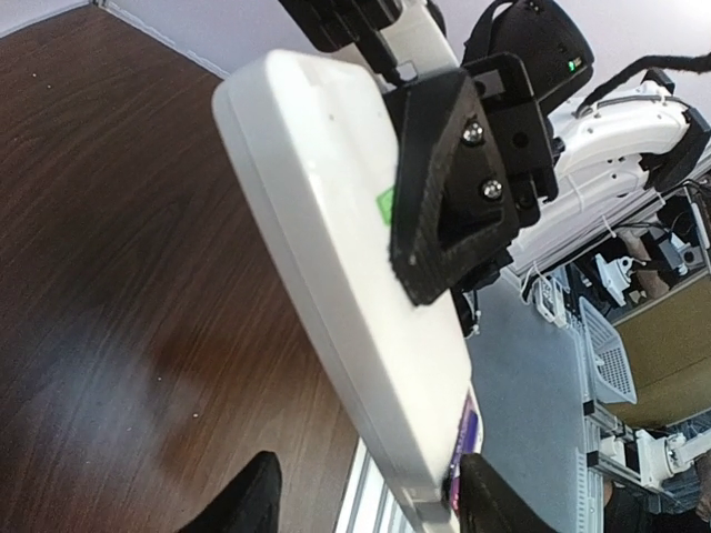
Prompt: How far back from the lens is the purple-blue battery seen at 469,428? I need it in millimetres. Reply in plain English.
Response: Seen from the camera, the purple-blue battery seen at 469,428 lies at a depth of 111 millimeters.

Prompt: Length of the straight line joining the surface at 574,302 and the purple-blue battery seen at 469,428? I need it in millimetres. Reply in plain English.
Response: The distance from the surface at 574,302 to the purple-blue battery seen at 469,428 is 942 millimeters.

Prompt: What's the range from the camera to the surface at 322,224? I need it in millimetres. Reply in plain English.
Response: The picture puts the surface at 322,224 at a depth of 62 millimeters.

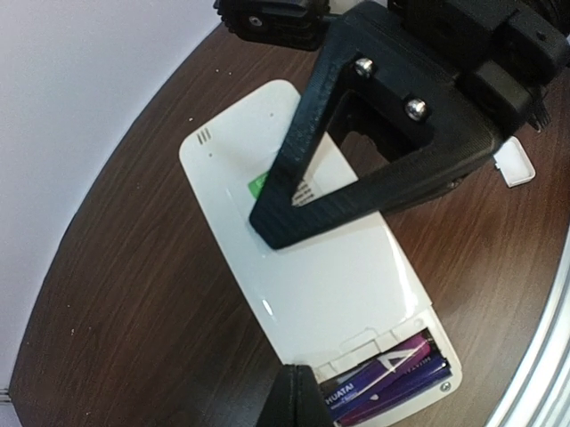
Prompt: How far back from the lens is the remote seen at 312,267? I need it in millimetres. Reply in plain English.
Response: Seen from the camera, the remote seen at 312,267 lies at a depth of 97 millimeters.

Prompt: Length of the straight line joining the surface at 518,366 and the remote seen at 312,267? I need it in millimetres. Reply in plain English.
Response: The distance from the surface at 518,366 to the remote seen at 312,267 is 261 millimeters.

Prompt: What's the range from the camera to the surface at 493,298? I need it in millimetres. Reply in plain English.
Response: The picture puts the surface at 493,298 at a depth of 235 millimeters.

